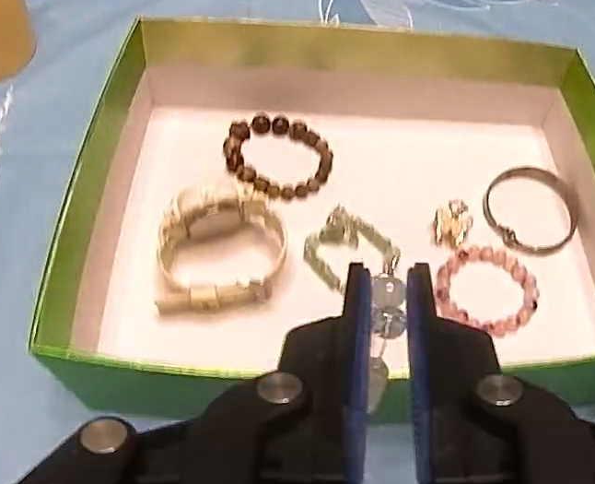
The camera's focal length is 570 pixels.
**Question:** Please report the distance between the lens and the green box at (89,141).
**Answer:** 250 millimetres

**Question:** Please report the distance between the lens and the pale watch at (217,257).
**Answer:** 300 millimetres

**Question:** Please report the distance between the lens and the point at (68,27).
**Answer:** 408 millimetres

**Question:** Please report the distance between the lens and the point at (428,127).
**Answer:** 359 millimetres

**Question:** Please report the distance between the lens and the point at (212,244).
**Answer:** 304 millimetres

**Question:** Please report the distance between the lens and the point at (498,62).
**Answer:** 318 millimetres

